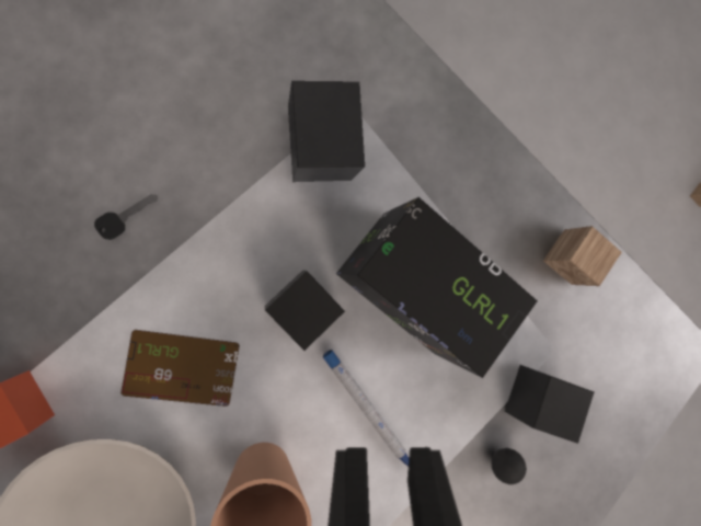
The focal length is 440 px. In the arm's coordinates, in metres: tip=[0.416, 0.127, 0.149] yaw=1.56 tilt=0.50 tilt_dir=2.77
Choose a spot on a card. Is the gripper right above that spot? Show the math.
Card: at (180, 368)
Where the gripper would land: (307, 337)
Offset right in the image ≈ -0.101 m
Offset up in the image ≈ -0.029 m
Image right, in the arm's axes = (cos(yaw), sin(yaw)) = (cos(1.56), sin(1.56)) = (0.011, 1.000)
Image up, in the arm's axes = (-sin(yaw), cos(yaw)) = (-1.000, 0.011)
Move = offset right × image right + offset up × image up = -0.101 × (0.011, 1.000) + (-0.029) × (-1.000, 0.011) = (0.028, -0.101) m
Goal = tip + move = (0.416, 0.127) + (0.028, -0.101) = (0.444, 0.026) m
Distance to move = √(0.028² + (-0.101)²) = 0.105 m
Lined up (within 0.02 m)? 0.105 ≥ 0.02, so no
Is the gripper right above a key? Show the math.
Key: at (117, 220)
Where the gripper would land: (307, 337)
Offset right in the image ≈ -0.148 m
Offset up in the image ≈ 0.091 m
Image right, in the arm's axes = (cos(yaw), sin(yaw)) = (cos(1.56), sin(1.56)) = (0.011, 1.000)
Image up, in the arm's axes = (-sin(yaw), cos(yaw)) = (-1.000, 0.011)
Move = offset right × image right + offset up × image up = -0.148 × (0.011, 1.000) + 0.091 × (-1.000, 0.011) = (-0.093, -0.147) m
Goal = tip + move = (0.416, 0.127) + (-0.093, -0.147) = (0.323, -0.020) m
Distance to move = √((-0.093)² + (-0.147)²) = 0.174 m
Lined up (within 0.02 m)? 0.174 ≥ 0.02, so no
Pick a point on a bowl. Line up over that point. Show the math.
Bowl: at (98, 489)
Where the gripper would land: (307, 337)
Offset right in the image ≈ -0.162 m
Offset up in the image ≈ -0.120 m
Image right, in the arm's axes = (cos(yaw), sin(yaw)) = (cos(1.56), sin(1.56)) = (0.011, 1.000)
Image up, in the arm's axes = (-sin(yaw), cos(yaw)) = (-1.000, 0.011)
Move = offset right × image right + offset up × image up = -0.162 × (0.011, 1.000) + (-0.120) × (-1.000, 0.011) = (0.118, -0.163) m
Goal = tip + move = (0.416, 0.127) + (0.118, -0.163) = (0.534, -0.036) m
Distance to move = √(0.118² + (-0.163)²) = 0.201 m
Lined up before moving (within 0.02 m)? 0.201 ≥ 0.02, so no
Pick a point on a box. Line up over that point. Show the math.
Box: at (438, 286)
Where the gripper would land: (307, 337)
Offset right in the image ≈ 0.087 m
Offset up in the image ≈ 0.040 m
Image right, in the arm's axes = (cos(yaw), sin(yaw)) = (cos(1.56), sin(1.56)) = (0.011, 1.000)
Image up, in the arm's axes = (-sin(yaw), cos(yaw)) = (-1.000, 0.011)
Move = offset right × image right + offset up × image up = 0.087 × (0.011, 1.000) + 0.040 × (-1.000, 0.011) = (-0.039, 0.087) m
Goal = tip + move = (0.416, 0.127) + (-0.039, 0.087) = (0.377, 0.214) m
Distance to move = √((-0.039)² + 0.087²) = 0.095 m
Lined up before moving (within 0.02 m)? 0.095 ≥ 0.02, so no
